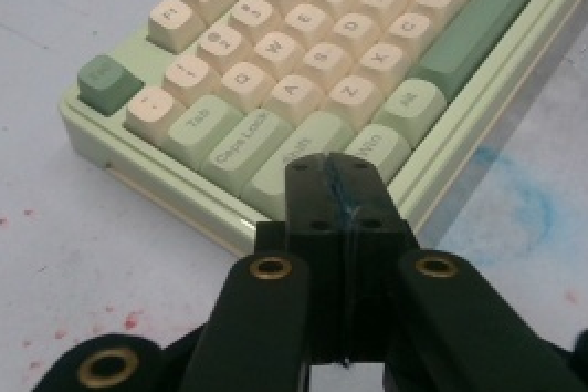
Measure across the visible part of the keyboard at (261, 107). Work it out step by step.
Physical span ≈ 17.0 cm
Edge pixels: (60, 107), (505, 107)
Span in pixels = 505 − 60 = 445 px
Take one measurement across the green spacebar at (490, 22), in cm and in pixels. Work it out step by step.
Physical span ≈ 1.7 cm
Edge pixels: (467, 4), (503, 33)
Span in pixels = √((503 − 467)² + (33 − 4)²) = 46 px
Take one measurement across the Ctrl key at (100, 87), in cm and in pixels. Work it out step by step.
Physical span ≈ 2.0 cm
Edge pixels: (85, 103), (121, 67)
Span in pixels = √((121 − 85)² + (103 − 67)²) = 51 px
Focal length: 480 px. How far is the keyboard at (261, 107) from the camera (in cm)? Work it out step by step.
Depth = focal length × physical span / span in pixels = 480 × 17.0 / 445 = 18.3 cm
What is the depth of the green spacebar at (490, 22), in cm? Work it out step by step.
Depth = focal length × physical span / span in pixels = 480 × 1.7 / 46 = 17.7 cm
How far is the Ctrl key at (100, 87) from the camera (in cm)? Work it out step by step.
Depth = focal length × physical span / span in pixels = 480 × 2.0 / 51 = 18.8 cm
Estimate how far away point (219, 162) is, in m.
0.156
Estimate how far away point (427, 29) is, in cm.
17.4
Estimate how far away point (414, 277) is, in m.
0.076
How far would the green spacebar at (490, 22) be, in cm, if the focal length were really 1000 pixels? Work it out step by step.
Depth = focal length × physical span / span in pixels = 1000 × 1.7 / 46 = 37.0 cm
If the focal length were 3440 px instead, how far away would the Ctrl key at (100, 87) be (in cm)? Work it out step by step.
Depth = focal length × physical span / span in pixels = 3440 × 2.0 / 51 = 134.9 cm
